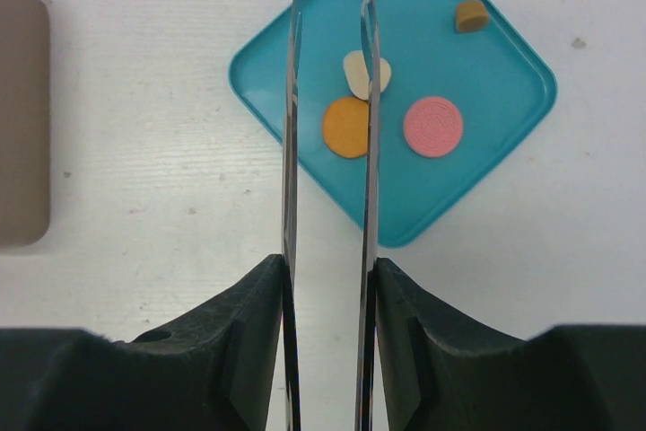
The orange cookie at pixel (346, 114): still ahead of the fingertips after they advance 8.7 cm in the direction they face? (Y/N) Y.
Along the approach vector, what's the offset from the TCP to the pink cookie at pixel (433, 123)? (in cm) ~15.4 cm.
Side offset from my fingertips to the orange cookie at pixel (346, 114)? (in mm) Right by 12 mm.
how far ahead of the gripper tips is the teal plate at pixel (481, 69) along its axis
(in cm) ~19.1 cm.
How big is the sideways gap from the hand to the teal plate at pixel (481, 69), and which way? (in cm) Right by 11.5 cm.
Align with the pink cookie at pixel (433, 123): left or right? Right.
